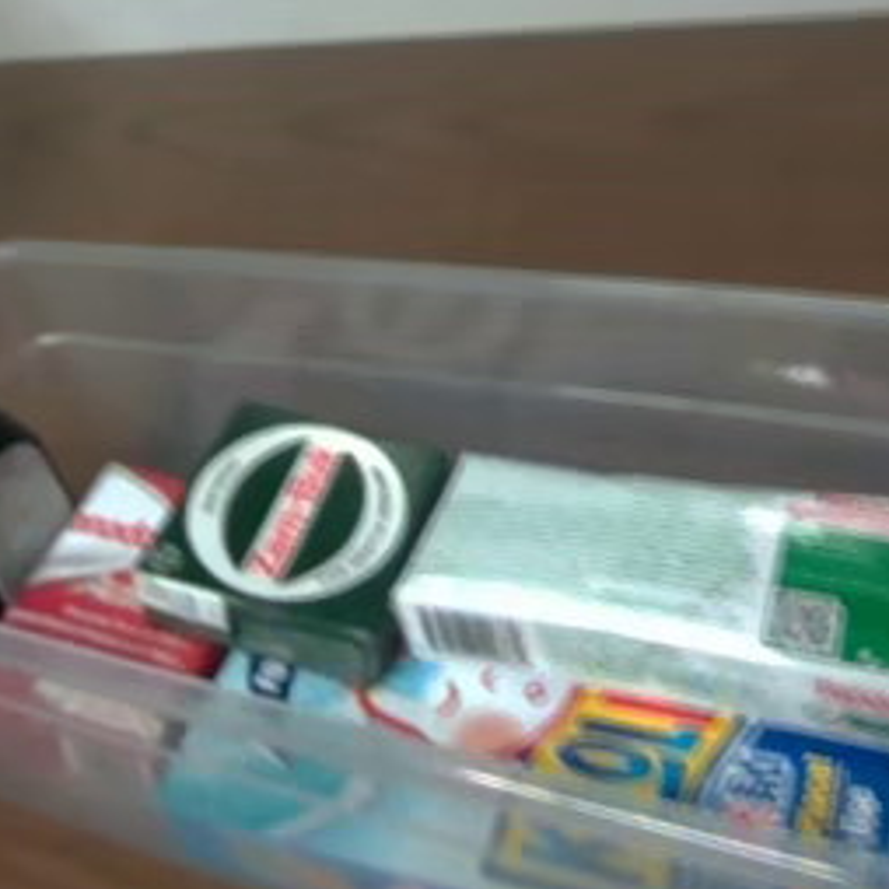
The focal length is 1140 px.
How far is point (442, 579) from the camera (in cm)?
26.4
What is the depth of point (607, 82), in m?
0.578
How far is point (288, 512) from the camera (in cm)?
29.1
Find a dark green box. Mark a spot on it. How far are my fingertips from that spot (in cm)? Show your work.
Where the fingertips would meet: at (396, 751), depth ≈ 9.5 cm
Dark green box: at (274, 565), depth ≈ 27.9 cm
Forward = object depth - fingertip depth = 27.9 - 9.5 = 18.4 cm
Right of the fingertips ≈ -3.0 cm
Down from the fingertips ≈ 2.2 cm
Straight-line distance = sqrt(forward^2 + right^2 + down^2) = sqrt(18.4^2 + (-3.0)^2 + 2.2^2) = 18.8 cm
